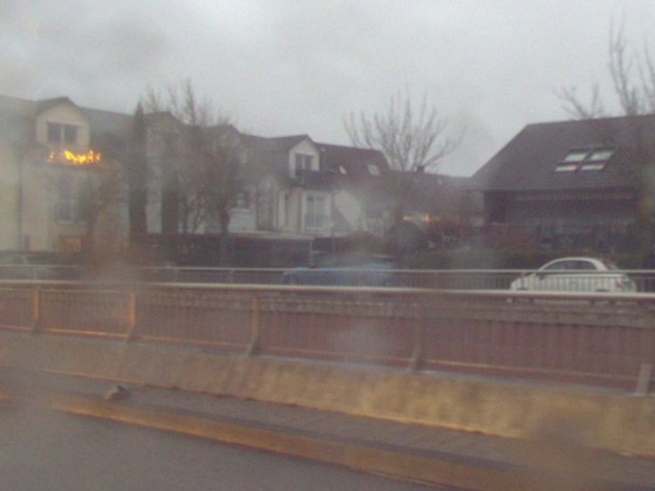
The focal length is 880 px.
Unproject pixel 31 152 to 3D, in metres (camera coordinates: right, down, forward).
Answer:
(-14.22, -4.43, 44.30)

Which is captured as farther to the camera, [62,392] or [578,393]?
[578,393]

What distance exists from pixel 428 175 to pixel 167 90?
2392 centimetres

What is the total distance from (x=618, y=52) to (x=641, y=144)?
3.33 meters

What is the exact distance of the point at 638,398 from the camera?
14.2 metres

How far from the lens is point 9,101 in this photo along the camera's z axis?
1912 inches

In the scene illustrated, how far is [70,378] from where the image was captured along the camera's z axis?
396 inches

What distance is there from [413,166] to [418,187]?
0.78m

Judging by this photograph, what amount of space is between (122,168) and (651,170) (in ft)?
102

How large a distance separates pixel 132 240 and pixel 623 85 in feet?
93.4

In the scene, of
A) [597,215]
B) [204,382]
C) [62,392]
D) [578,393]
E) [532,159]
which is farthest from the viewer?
[532,159]

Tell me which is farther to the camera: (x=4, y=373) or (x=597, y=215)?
(x=597, y=215)

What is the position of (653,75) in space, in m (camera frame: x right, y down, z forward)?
(6.69, -3.40, 17.43)

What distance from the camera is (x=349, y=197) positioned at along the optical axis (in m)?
69.2

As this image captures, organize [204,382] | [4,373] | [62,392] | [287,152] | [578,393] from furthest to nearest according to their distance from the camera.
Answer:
[287,152]
[578,393]
[4,373]
[62,392]
[204,382]

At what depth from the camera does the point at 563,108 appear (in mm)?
16194

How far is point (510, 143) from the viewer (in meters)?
44.1

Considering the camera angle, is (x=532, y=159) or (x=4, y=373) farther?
(x=532, y=159)

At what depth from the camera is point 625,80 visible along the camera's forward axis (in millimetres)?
15444

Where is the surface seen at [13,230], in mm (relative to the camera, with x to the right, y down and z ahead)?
(-14818, -724, 43694)

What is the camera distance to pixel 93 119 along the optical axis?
52.0 meters

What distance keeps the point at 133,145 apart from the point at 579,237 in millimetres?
20706

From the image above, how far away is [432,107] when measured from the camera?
19914 mm
